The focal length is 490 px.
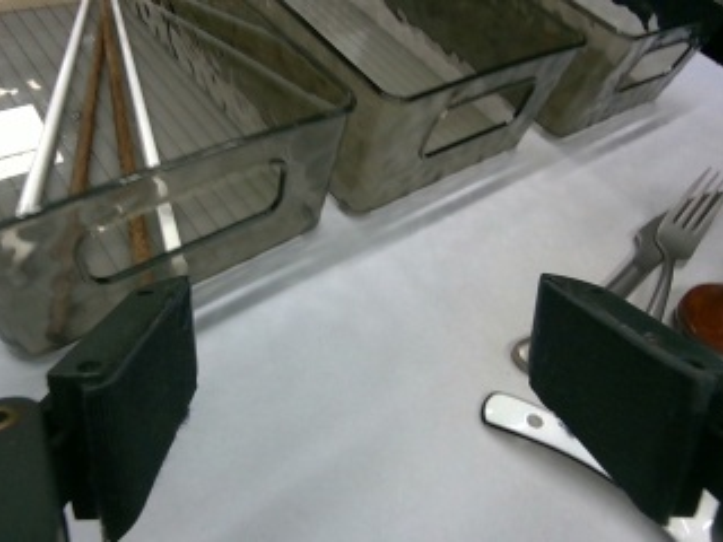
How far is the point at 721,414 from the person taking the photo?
0.071 m

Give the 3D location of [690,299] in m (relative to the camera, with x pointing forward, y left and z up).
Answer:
(0.270, -0.172, -0.015)

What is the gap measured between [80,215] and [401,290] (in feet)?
0.490

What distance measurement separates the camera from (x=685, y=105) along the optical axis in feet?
1.438

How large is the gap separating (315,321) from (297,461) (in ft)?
0.206

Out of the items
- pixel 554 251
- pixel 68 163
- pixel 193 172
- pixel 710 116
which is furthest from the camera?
pixel 710 116

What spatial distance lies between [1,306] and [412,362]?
0.526 feet

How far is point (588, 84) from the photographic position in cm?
32.2

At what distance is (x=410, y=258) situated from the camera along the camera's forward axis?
0.851 feet

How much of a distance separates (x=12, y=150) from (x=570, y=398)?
0.272m

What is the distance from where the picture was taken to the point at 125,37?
11.87 inches

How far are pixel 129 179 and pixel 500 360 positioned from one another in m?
0.178

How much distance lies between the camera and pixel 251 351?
0.679 feet

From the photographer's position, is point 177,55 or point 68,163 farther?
point 177,55

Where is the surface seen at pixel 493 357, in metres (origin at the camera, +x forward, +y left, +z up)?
(0.236, -0.062, -0.041)

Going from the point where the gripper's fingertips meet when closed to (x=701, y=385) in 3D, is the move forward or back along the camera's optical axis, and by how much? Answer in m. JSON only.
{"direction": "back", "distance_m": 0.045}

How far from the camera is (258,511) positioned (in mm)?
172

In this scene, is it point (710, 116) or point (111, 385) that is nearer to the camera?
point (111, 385)

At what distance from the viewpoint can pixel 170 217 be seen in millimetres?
227

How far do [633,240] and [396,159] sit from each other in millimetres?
169

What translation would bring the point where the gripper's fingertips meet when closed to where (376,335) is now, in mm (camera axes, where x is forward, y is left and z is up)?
(113, -5, -22)

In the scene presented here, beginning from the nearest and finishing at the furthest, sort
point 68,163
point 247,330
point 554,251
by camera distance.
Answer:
point 247,330
point 68,163
point 554,251

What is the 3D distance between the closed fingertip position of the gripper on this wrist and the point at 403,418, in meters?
0.109

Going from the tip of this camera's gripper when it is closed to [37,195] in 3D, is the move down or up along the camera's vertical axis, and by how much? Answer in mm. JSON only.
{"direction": "up", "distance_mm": 43}

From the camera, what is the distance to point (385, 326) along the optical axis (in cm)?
23.1

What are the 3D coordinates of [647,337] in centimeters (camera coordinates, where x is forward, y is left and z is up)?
(7.8, -4.3, -1.0)

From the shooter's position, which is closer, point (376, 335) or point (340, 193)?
point (376, 335)
